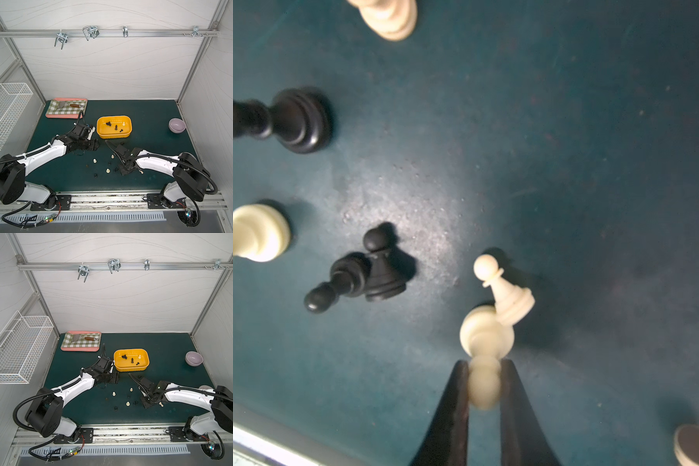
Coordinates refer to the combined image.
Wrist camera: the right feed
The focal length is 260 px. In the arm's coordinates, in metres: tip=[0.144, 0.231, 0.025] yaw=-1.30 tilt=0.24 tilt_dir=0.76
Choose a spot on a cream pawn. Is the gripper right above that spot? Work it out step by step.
Cream pawn: at (503, 286)
Going straight down, the gripper lands at: (477, 378)
Gap right in the image: about 0.008 m
Gap up in the image: about 0.030 m
Image right, in the arm's axes = (cos(yaw), sin(yaw)) = (cos(-1.30), sin(-1.30)) = (0.267, -0.964)
Image up, in the arm's axes = (-sin(yaw), cos(yaw)) = (0.964, 0.267)
Move = gap right * image right + gap up * image up = 0.008 * (0.267, -0.964) + 0.030 * (0.964, 0.267) = (0.031, 0.000) m
Goal = tip + move = (0.144, 0.231) + (0.031, 0.000) = (0.175, 0.231) m
Distance to move = sqrt(0.031^2 + 0.000^2) = 0.031 m
Lined up (within 0.02 m)? 0.031 >= 0.02, so no
